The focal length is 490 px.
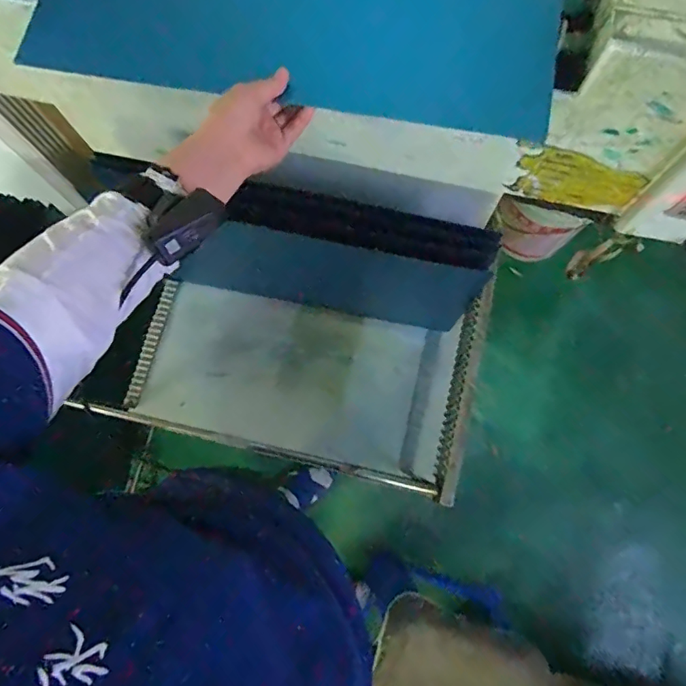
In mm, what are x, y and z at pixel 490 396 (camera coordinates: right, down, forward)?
(475, 173, 1585)

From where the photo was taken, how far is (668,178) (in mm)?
592

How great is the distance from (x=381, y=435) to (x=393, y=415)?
4.6 cm

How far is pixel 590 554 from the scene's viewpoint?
3.408 feet

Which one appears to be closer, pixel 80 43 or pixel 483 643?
pixel 80 43

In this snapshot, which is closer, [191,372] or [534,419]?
[191,372]

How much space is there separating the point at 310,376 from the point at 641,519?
78.4 cm

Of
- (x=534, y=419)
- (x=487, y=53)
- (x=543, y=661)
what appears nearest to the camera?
(x=487, y=53)

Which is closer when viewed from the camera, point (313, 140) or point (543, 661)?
point (313, 140)

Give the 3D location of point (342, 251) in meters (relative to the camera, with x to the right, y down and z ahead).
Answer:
(-0.002, -0.179, 0.971)

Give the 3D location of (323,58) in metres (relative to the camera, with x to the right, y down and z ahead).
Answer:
(-0.024, -0.355, 0.616)

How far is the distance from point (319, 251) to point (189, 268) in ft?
0.845

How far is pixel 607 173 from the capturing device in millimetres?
620

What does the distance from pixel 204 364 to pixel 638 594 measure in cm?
124.0

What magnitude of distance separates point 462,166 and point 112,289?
0.495 metres

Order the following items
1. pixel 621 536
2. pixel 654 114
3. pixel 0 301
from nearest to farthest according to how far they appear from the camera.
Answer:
pixel 0 301
pixel 654 114
pixel 621 536

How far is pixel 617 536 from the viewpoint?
1088 millimetres

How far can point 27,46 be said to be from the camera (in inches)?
21.57

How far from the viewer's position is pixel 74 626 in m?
0.685

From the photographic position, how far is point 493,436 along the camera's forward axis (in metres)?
1.495

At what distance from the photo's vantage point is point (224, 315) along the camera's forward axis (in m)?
0.991

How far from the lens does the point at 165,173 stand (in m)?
0.446

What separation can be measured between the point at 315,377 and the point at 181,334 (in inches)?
11.09
